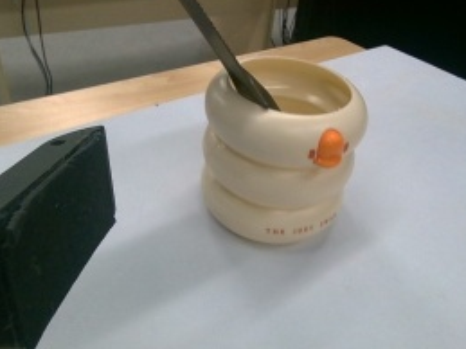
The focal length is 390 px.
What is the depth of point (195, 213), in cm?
27.9
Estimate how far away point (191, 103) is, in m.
0.402
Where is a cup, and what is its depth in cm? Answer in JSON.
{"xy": [279, 153], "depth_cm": 21.3}
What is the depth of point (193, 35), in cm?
235.1
